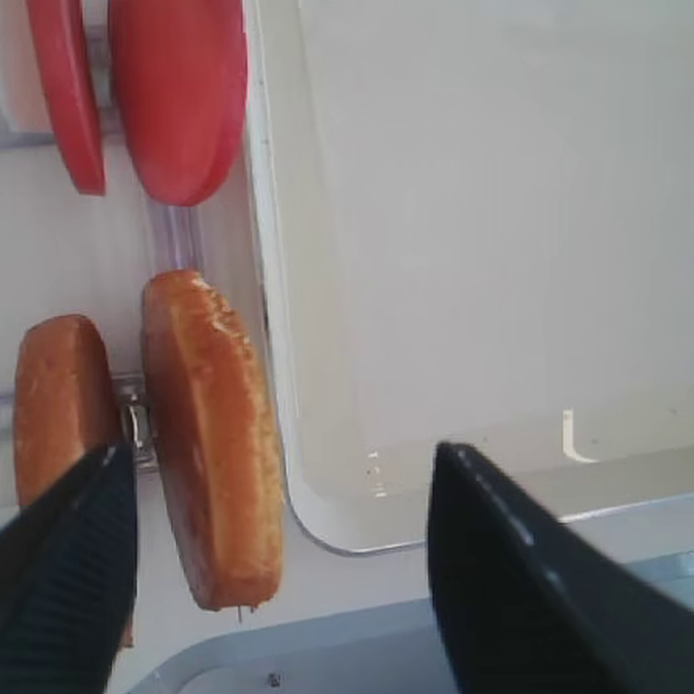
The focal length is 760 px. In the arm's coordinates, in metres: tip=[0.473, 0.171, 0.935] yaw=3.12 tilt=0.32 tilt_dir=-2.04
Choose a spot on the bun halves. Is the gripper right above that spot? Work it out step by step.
Bun halves: pixel (212, 433)
Spot straight below the gripper: (244, 396)
Offset right in the image ≈ -0.008 m
Offset up in the image ≈ -0.008 m
Image right, in the arm's axes = (cos(yaw), sin(yaw)) = (cos(3.12), sin(3.12)) = (-1.000, 0.022)
Image up, in the arm's axes = (-sin(yaw), cos(yaw)) = (-0.022, -1.000)
Move = offset right × image right + offset up × image up = -0.008 × (-1.000, 0.022) + (-0.008) × (-0.022, -1.000) = (0.008, 0.008) m
New position = tip + move = (0.473, 0.171) + (0.008, 0.008) = (0.481, 0.179) m
Distance to move = √(0.008² + 0.008²) = 0.011 m
Lined up (within 0.02 m)? 0.011 < 0.02, so yes
